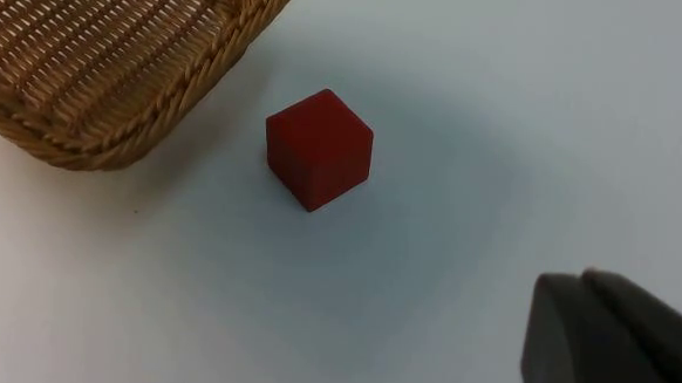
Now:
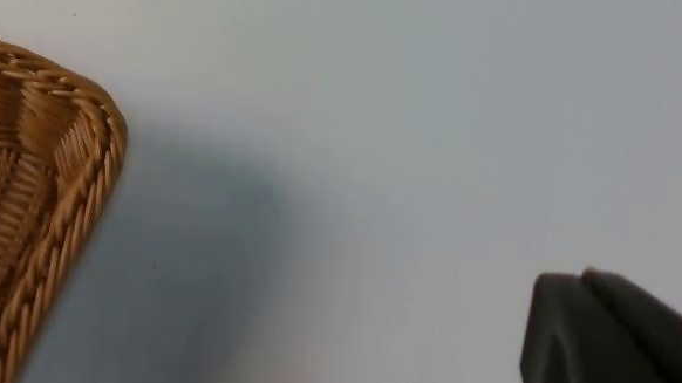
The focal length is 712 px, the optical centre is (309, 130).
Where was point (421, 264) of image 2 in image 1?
[522, 113]
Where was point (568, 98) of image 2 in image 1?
[626, 28]
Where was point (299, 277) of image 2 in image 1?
[432, 116]
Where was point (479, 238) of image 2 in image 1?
[565, 101]
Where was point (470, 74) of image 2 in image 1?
[551, 12]
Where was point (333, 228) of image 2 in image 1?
[455, 91]
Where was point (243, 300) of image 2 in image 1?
[391, 126]
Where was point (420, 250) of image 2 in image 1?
[520, 105]
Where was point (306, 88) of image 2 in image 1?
[430, 16]
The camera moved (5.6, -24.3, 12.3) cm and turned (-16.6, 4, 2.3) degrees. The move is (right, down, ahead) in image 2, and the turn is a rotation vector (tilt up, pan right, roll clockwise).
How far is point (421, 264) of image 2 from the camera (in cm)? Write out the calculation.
Same point in image 1: (522, 113)
Lens distortion: small
With the camera's turn undone = (522, 113) rotated by (16.6, -4, -2.3) degrees = (473, -107)
Parallax in y = -107 - 264 = -371 px
Pixels from centre = -107 - 130 = -237 px
Depth = (focal length * move down - pixels from centre * move ahead) / parallax = (712 * (-24.3) - (-237) * 12.3) / (-371) = (-17301.6 - (-2915.1)) / (-371) = -14386.5 / (-371) = 38.8 cm
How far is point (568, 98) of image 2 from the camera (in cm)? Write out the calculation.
Same point in image 1: (626, 28)
Lens distortion: small
With the camera's turn undone = (626, 28) rotated by (16.6, -4, -2.3) degrees = (585, -205)
Parallax in y = -205 - 98 = -303 px
Pixels from centre = -205 - 130 = -335 px
Depth = (focal length * move down - pixels from centre * move ahead) / parallax = (712 * (-24.3) - (-335) * 12.3) / (-303) = (-17301.6 - (-4120.5)) / (-303) = -13181.1 / (-303) = 43.5 cm
